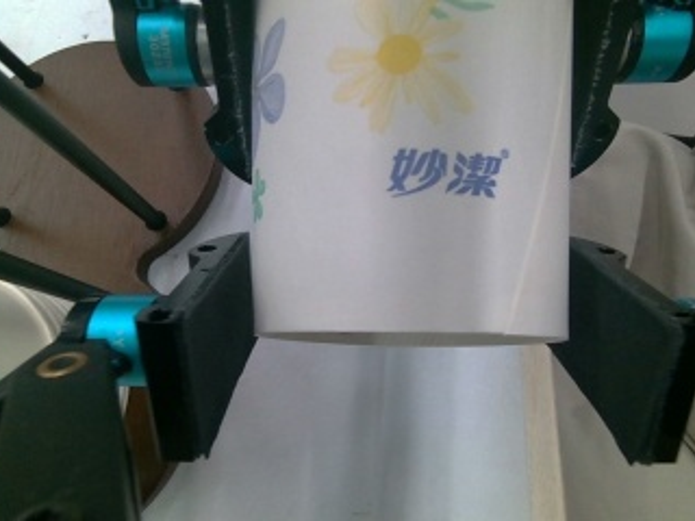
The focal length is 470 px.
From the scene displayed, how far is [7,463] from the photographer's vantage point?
49 millimetres

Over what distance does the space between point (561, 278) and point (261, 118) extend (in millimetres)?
52

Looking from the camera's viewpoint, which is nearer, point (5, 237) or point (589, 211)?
point (5, 237)

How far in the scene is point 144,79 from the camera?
90 millimetres

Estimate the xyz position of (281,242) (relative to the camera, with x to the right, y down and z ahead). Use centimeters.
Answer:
(-1.0, -0.3, 7.2)

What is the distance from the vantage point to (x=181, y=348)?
0.213 feet

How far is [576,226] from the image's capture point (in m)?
0.348

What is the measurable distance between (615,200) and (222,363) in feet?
1.160

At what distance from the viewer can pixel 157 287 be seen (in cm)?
19.3

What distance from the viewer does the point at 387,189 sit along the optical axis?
0.210ft

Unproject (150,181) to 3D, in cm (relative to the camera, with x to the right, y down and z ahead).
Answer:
(-8.1, -3.3, 19.5)

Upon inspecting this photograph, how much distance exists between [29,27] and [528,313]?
0.274 m

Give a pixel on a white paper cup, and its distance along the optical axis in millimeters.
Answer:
(409,172), 64 millimeters

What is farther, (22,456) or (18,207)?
(18,207)

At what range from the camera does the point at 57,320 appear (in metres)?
0.141

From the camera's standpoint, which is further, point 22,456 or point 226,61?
point 226,61

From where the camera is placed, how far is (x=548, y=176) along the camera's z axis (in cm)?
6.9
